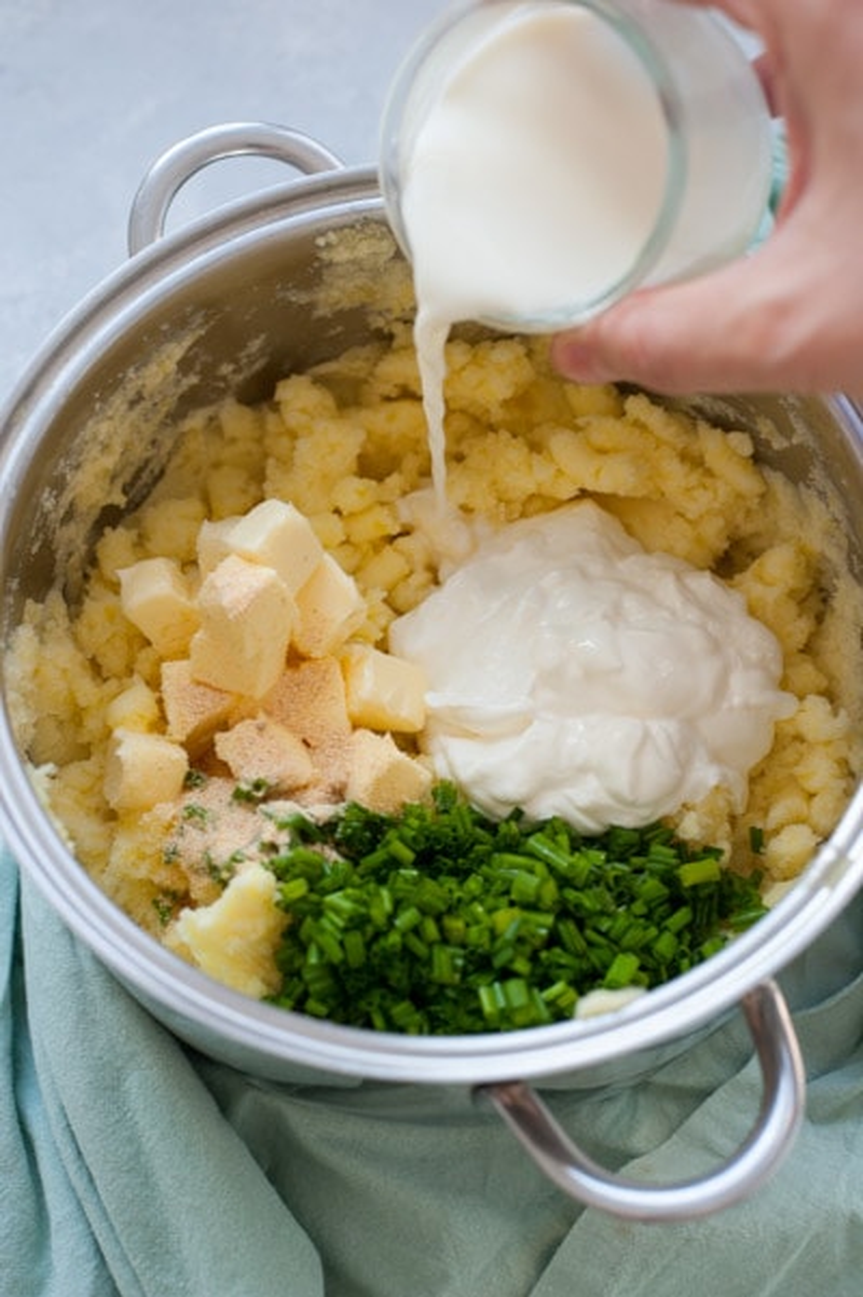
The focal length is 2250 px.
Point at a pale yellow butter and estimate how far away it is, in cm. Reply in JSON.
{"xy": [242, 629], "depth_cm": 55.4}
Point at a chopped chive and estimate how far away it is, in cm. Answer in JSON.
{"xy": [488, 913], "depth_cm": 53.5}
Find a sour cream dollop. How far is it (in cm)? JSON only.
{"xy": [590, 676], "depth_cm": 57.7}
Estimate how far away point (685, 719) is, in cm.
57.9
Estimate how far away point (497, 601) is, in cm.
59.5
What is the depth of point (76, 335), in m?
0.56
